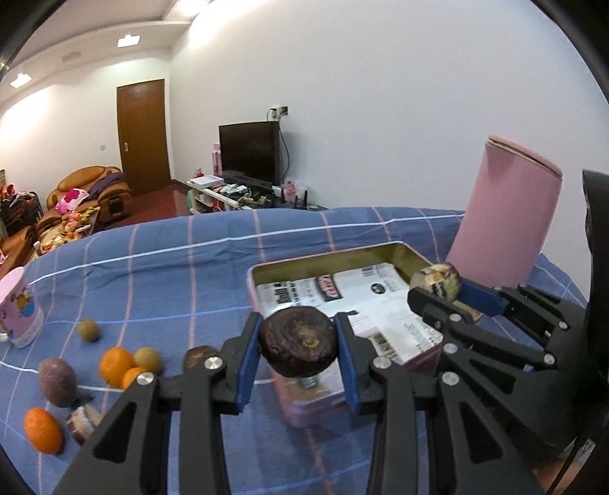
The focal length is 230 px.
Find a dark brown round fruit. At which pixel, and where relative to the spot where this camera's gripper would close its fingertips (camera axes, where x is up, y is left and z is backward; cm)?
[298,342], offset (-0.1, 0.0, 3.3)

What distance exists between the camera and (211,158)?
94.15 inches

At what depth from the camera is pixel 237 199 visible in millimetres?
1548

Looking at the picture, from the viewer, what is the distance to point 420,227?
1.090ft

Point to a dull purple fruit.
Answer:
[57,382]

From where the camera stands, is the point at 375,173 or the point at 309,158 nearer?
the point at 375,173

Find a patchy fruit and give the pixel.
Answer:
(82,423)

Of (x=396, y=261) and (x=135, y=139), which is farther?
(x=135, y=139)

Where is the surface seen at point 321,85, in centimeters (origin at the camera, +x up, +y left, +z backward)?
(104.7, -14.1, -110.1)

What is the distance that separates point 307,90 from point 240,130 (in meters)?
0.624

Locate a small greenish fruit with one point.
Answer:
[88,329]

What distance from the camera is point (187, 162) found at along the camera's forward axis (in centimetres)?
301.3

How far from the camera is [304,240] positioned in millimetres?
297

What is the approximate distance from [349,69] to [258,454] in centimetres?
146.3

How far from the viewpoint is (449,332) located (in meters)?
0.097

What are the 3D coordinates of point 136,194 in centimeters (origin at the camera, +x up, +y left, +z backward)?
(117.1, 287.4, -331.3)

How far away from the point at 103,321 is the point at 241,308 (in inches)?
7.23

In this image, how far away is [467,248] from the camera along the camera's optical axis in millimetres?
254

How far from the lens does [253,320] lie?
10.9cm

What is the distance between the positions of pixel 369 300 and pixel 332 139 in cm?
123.1

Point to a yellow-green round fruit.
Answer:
[147, 359]

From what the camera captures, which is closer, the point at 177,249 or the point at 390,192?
the point at 177,249
